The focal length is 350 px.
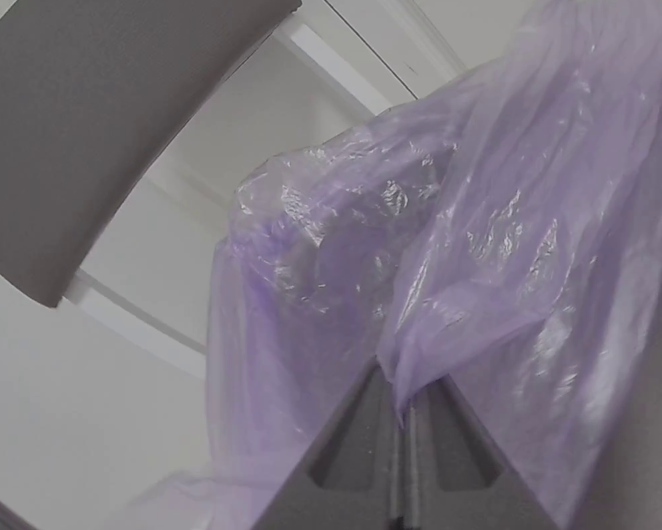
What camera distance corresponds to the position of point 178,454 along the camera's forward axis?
0.607m

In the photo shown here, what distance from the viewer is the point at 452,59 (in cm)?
35.3

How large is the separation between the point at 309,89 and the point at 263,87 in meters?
0.059

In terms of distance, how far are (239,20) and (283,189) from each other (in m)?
0.186

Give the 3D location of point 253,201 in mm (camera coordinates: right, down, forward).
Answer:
(-50, -39, 221)

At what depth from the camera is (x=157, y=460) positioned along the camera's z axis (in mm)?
580

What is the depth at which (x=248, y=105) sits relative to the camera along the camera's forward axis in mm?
414

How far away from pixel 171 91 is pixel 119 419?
55.8cm

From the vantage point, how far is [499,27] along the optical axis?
312mm

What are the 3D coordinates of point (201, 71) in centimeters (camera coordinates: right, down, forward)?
(-12.3, -16.4, 27.5)

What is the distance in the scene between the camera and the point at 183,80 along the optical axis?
270mm

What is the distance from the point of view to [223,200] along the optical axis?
544 mm

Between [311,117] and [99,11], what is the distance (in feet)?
0.891

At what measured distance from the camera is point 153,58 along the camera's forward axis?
252mm

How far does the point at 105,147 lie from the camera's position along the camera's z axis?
0.843ft

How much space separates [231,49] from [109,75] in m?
0.110

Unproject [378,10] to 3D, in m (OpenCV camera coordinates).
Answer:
(0.043, -0.282, 0.317)
